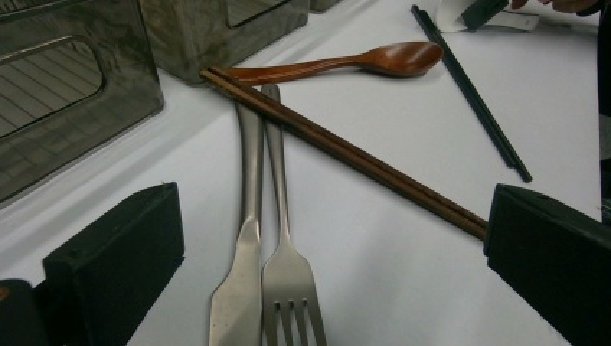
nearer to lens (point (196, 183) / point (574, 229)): point (574, 229)
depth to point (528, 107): 10.0 in
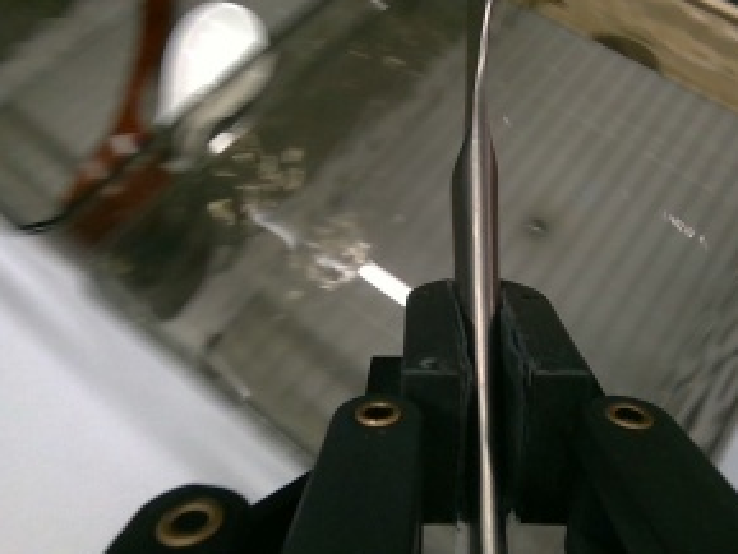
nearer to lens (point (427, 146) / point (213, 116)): point (213, 116)
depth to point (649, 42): 10.2 in
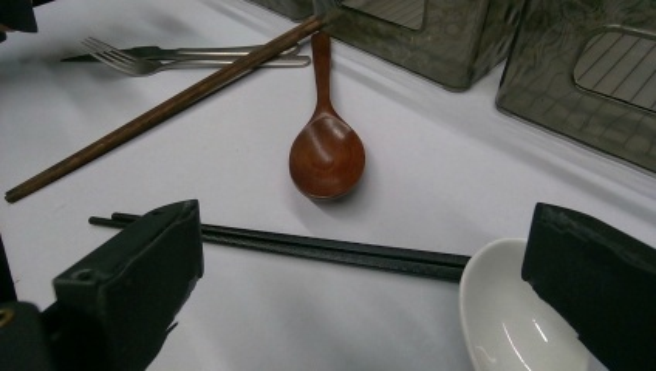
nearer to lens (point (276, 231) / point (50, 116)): point (276, 231)
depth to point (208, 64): 10.9 in
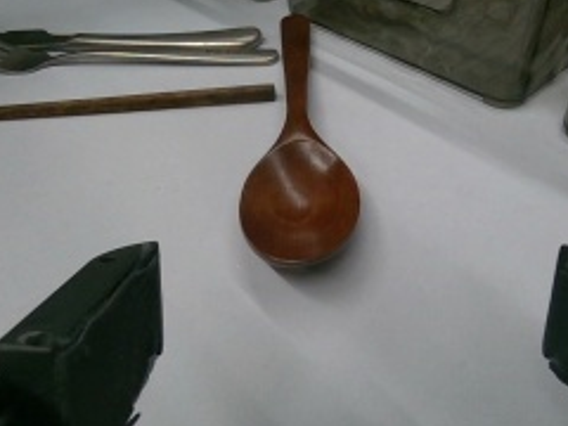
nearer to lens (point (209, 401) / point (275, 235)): point (209, 401)
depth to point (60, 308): 2.8 in
